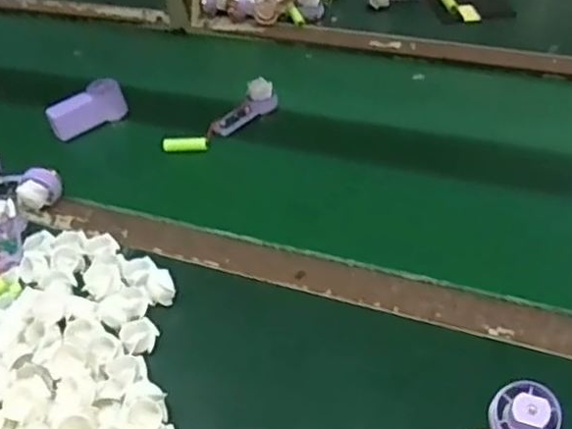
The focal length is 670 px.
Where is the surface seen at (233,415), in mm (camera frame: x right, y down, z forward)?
(-44, 171, 565)

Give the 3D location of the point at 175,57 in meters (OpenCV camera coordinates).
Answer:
(-0.158, -0.227, 1.002)

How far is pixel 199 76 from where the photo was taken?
0.939 meters

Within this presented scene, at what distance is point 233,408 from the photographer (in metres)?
0.567

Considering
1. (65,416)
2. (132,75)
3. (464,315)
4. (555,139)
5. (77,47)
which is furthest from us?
(77,47)

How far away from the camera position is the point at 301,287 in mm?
595

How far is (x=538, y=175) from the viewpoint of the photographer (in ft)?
2.595

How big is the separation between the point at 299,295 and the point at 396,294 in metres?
0.086

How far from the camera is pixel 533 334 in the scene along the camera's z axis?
51.4 centimetres

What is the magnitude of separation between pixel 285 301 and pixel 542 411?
276 millimetres

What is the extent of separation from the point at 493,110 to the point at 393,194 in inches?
6.44

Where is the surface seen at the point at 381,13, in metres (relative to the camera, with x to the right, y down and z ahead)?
(0.146, -0.304, 1.016)

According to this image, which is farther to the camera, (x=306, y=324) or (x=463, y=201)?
(x=463, y=201)

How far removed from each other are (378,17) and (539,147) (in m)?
0.353

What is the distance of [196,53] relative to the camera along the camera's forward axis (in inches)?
39.89

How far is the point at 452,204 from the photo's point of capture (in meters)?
0.817

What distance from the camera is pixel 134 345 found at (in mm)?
554

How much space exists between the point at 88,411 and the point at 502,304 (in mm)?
335

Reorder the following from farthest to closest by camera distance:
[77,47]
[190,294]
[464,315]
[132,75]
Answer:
1. [77,47]
2. [132,75]
3. [190,294]
4. [464,315]

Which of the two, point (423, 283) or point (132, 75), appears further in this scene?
point (132, 75)

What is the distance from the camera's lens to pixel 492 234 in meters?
0.804

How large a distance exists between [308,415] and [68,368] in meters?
0.192

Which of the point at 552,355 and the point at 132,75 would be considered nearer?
the point at 552,355
